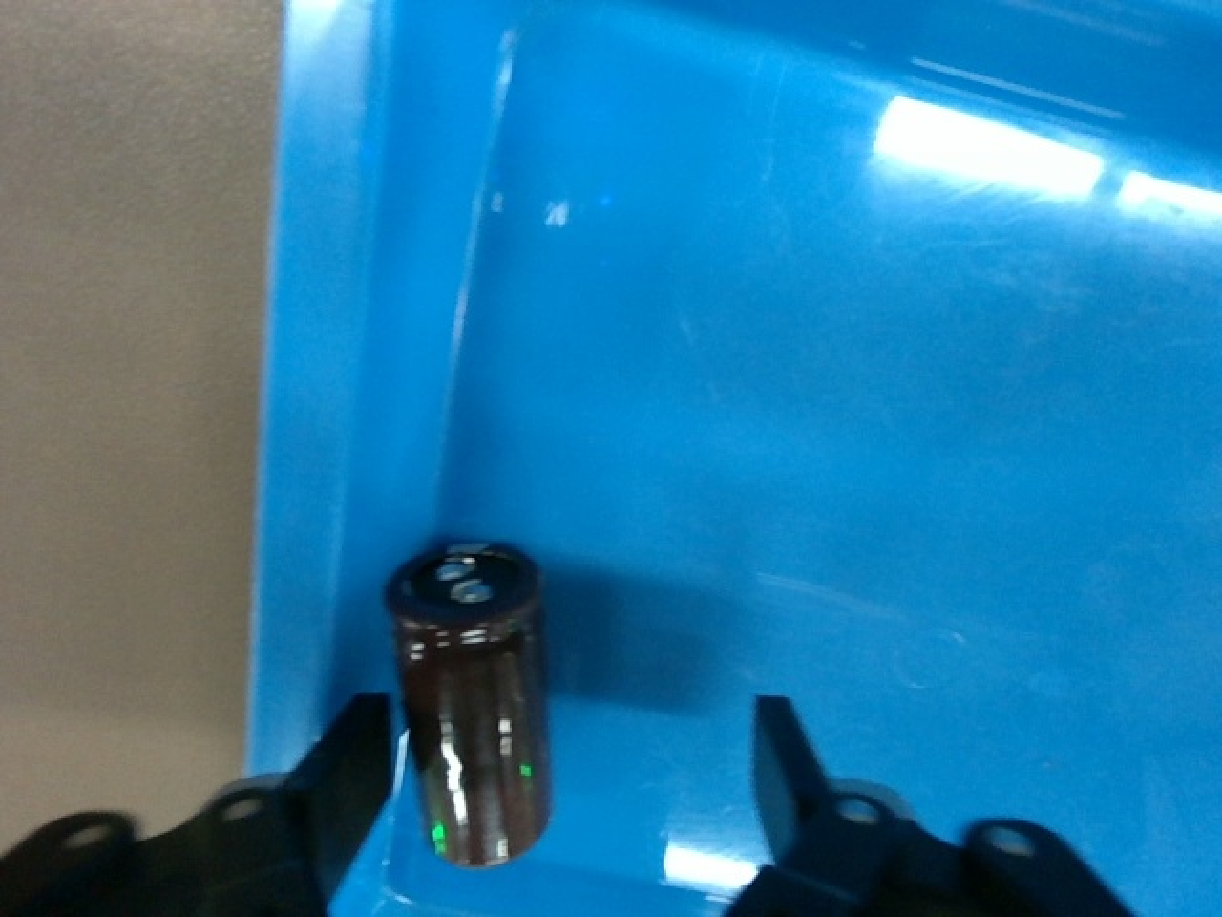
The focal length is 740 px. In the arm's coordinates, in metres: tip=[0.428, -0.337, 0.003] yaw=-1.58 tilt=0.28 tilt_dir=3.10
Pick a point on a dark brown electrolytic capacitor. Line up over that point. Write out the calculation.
Dark brown electrolytic capacitor: pixel (474, 709)
Spot straight below the gripper: (573, 719)
Error right in the image ≈ -0.015 m
Error up in the image ≈ 0.025 m
Image right, in the arm's axes = (cos(yaw), sin(yaw)) = (cos(-1.58), sin(-1.58)) = (-0.009, -1.000)
Image up, in the arm's axes = (-sin(yaw), cos(yaw)) = (1.000, -0.009)
Move = error right · image right + error up · image up = -0.015 · (-0.009, -1.000) + 0.025 · (1.000, -0.009) = (0.025, 0.015) m
Goal = tip + move = (0.428, -0.337) + (0.025, 0.015) = (0.453, -0.322) m
Distance to move = √(0.025² + 0.015²) = 0.029 m
Already lined up (within 0.02 m)? 0.029 ≥ 0.02, so no
